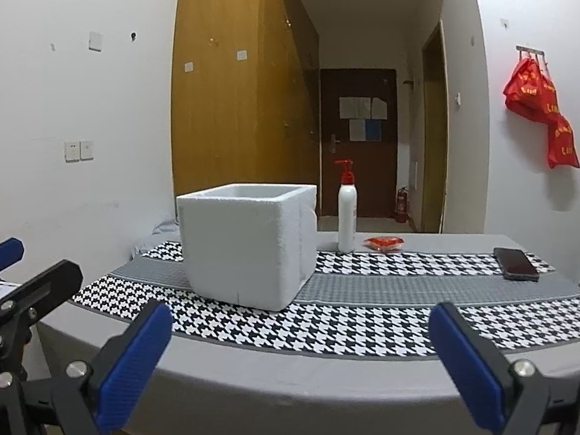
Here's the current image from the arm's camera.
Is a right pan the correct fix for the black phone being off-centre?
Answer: Yes.
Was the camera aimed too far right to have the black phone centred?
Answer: No.
